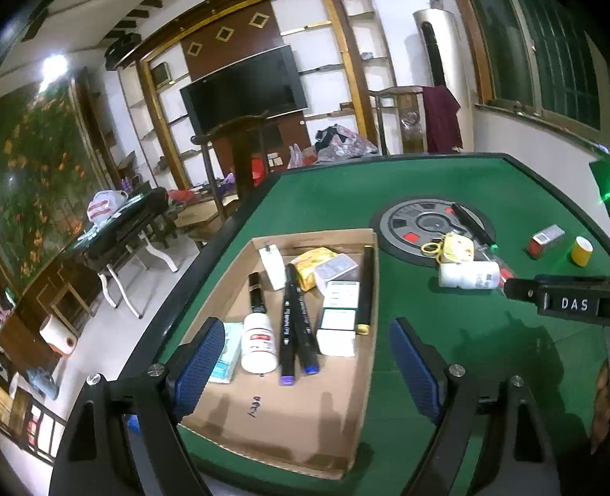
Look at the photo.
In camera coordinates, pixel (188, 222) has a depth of 96.0in.
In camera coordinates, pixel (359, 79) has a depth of 67.4in.
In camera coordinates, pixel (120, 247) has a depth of 48.4in.
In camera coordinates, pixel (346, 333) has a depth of 8.0in.
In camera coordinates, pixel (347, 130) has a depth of 68.6in.
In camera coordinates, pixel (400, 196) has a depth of 18.8in.
